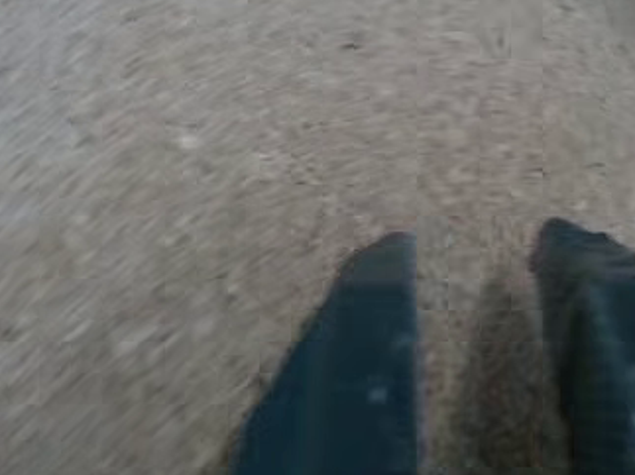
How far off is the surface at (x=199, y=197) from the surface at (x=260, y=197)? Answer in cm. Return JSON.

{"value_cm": 0.9}

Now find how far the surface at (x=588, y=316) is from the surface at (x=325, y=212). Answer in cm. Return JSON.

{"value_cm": 4.7}

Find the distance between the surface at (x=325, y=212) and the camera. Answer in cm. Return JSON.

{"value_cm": 11.7}

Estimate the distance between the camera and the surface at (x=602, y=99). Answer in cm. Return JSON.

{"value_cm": 14.2}

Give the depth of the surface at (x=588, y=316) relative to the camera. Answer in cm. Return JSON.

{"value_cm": 8.0}

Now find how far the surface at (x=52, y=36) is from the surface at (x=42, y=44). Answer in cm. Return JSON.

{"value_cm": 0.3}

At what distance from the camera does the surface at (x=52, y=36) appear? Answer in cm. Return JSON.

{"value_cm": 13.5}

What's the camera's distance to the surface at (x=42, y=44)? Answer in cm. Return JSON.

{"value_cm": 13.3}

